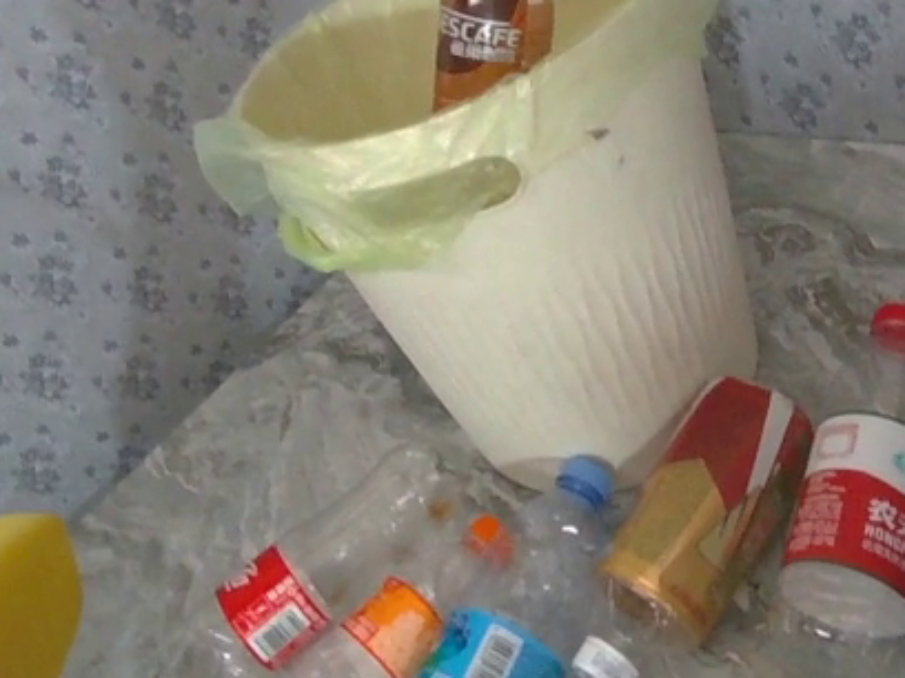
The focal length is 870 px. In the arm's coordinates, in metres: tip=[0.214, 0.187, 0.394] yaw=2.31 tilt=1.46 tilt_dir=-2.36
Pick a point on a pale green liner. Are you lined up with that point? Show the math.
Pale green liner: pixel (358, 211)
Going straight down, the gripper lands: below the picture
Gap right in the picture ≈ -0.107 m
Gap up in the picture ≈ 0.285 m
Picture right, in the arm's axes = (cos(yaw), sin(yaw)) = (cos(2.31), sin(2.31)) = (-0.674, 0.739)
Picture up, in the arm's axes = (-sin(yaw), cos(yaw)) = (-0.739, -0.674)
Move = gap right * picture right + gap up * picture up = -0.107 * (-0.674, 0.739) + 0.285 * (-0.739, -0.674) = (-0.138, -0.271) m
New position = tip + move = (0.214, 0.187) + (-0.138, -0.271) = (0.076, -0.084) m
Distance to move = sqrt((-0.138)^2 + (-0.271)^2) = 0.304 m
Lined up (within 0.02 m)? 0.304 >= 0.02, so no
